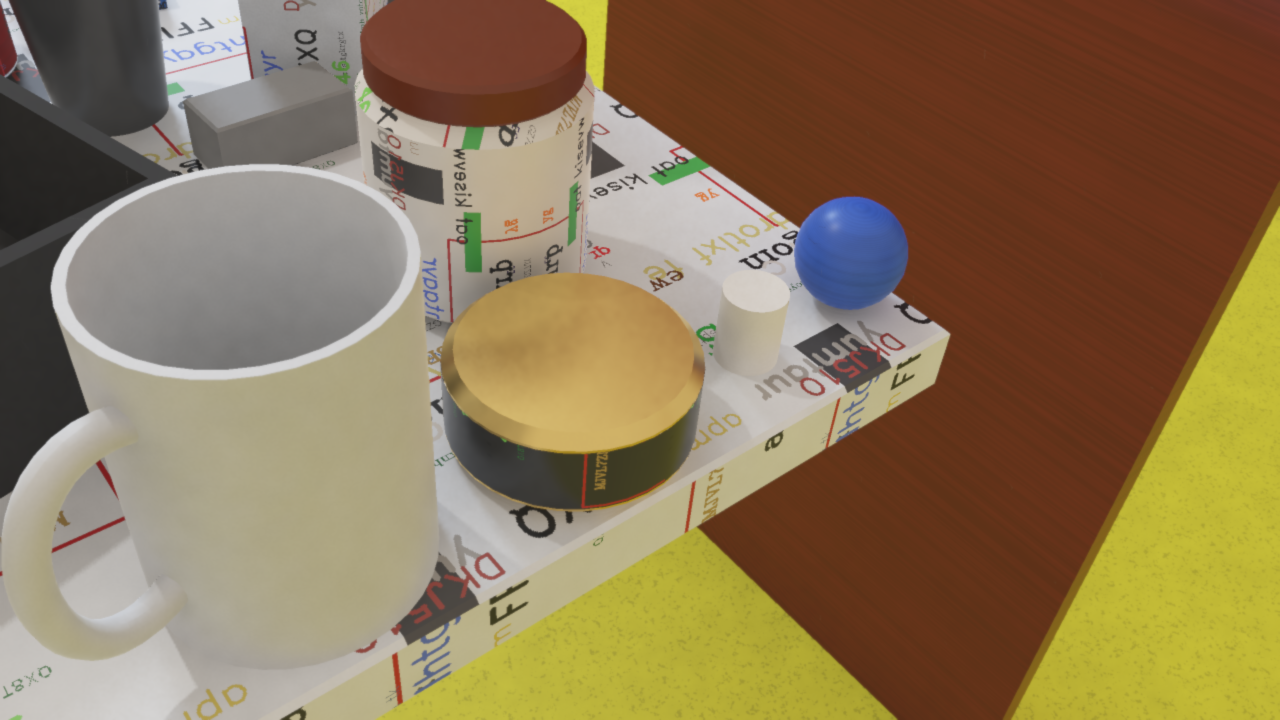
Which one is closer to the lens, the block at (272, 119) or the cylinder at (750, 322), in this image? the cylinder
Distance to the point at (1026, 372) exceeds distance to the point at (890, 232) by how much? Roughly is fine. about 33 centimeters
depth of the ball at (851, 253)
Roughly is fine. about 43 centimeters
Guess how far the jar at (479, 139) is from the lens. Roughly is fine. about 38 centimeters
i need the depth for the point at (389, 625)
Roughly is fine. about 33 centimeters
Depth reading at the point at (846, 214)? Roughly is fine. about 43 centimeters
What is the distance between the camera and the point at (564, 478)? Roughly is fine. about 35 centimeters
